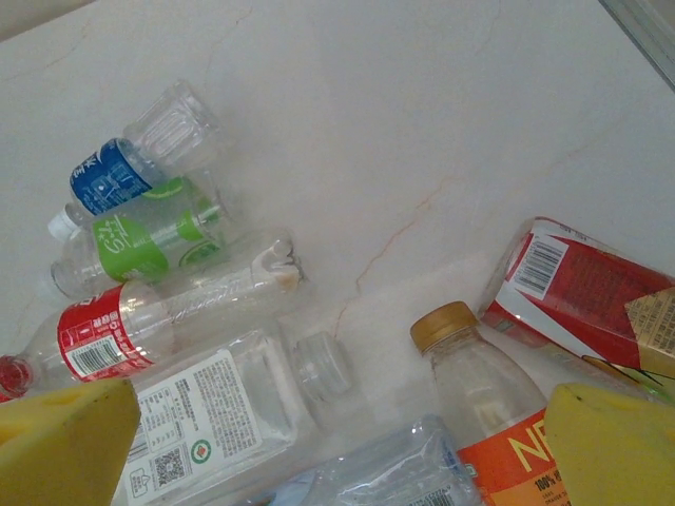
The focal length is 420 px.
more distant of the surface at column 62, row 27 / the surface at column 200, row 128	the surface at column 62, row 27
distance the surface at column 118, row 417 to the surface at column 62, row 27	53.1 centimeters
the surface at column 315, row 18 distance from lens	39.4 centimeters
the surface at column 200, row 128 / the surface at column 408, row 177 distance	16.1 centimeters
